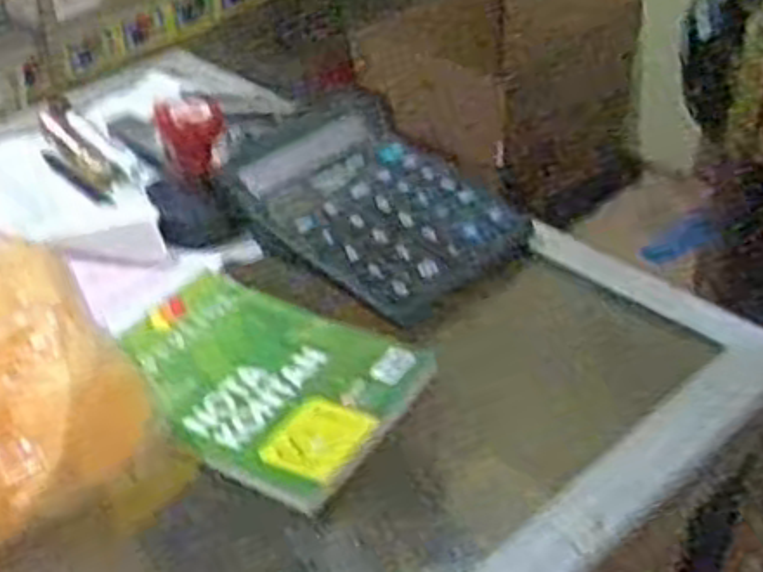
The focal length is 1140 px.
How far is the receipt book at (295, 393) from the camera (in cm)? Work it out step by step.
Endpoints: (134, 323), (379, 441)
Actual size ≈ 13.1 cm
Apparent size = √((379 - 134)² + (441 - 323)²) = 272 px
Depth = focal length · actual size / apparent size = 1140 · 13.1 / 272 = 54.9 cm
